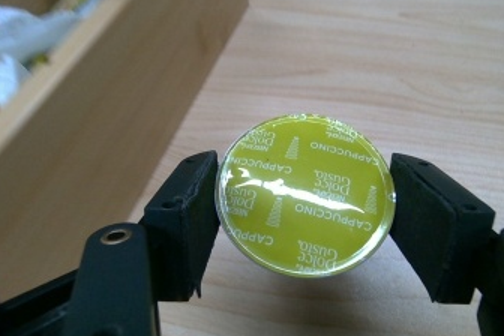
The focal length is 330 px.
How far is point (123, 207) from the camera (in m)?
0.16
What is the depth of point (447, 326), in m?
0.13
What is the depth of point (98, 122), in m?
0.13
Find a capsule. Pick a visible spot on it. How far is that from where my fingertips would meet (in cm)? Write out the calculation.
Where the fingertips would meet: pixel (302, 191), depth ≈ 11.2 cm
Capsule: pixel (305, 192), depth ≈ 8.4 cm
Ahead = object depth − fingertip depth = 8.4 − 11.2 = -2.8 cm
Right of the fingertips ≈ -0.2 cm
Down from the fingertips ≈ -0.2 cm
Total distance = √(ahead² + right² + down²) = √((-2.8)² + (-0.2)² + (-0.2)²) = 2.8 cm
